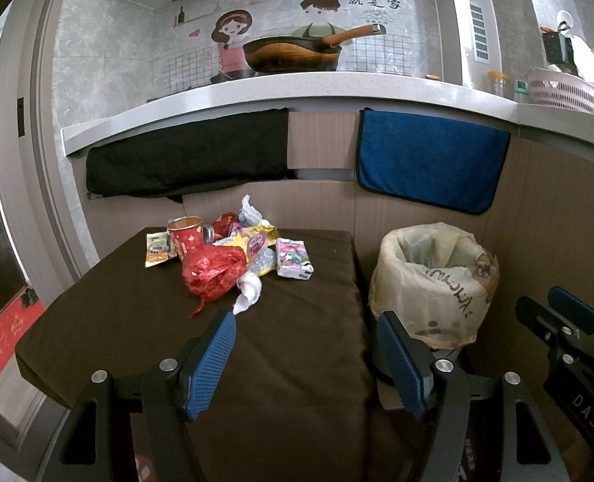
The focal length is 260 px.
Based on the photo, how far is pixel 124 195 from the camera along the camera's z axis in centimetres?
64.3

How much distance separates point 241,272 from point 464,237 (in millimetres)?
440

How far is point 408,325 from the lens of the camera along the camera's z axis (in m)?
0.382

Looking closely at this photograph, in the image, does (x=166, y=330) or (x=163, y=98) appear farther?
(x=163, y=98)

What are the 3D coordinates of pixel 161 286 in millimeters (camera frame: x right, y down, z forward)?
(-243, 81, 407)

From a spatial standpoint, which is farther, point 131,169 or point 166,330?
point 131,169

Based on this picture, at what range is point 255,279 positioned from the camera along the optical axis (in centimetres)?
37.5

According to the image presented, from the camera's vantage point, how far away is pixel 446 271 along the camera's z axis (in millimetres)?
346

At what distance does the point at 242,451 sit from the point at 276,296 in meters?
0.238

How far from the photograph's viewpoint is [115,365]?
24.5 centimetres

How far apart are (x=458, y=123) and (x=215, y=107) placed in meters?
0.529

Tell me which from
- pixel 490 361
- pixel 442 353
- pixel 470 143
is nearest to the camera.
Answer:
pixel 442 353

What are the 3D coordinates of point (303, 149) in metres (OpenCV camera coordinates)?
(0.013, -0.195, 0.522)

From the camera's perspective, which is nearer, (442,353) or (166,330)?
(166,330)

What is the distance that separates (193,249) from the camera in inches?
14.73

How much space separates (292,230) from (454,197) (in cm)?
39.1

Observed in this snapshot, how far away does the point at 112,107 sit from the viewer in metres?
0.761

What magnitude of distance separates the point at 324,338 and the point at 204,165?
454mm

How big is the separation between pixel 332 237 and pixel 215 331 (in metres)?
0.482

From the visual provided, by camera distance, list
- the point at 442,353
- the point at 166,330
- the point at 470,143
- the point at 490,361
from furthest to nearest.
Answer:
the point at 490,361
the point at 470,143
the point at 442,353
the point at 166,330

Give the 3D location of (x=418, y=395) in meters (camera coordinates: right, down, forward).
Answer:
(0.036, 0.047, 0.060)

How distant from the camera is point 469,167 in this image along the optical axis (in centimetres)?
46.4

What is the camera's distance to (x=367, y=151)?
0.491 meters
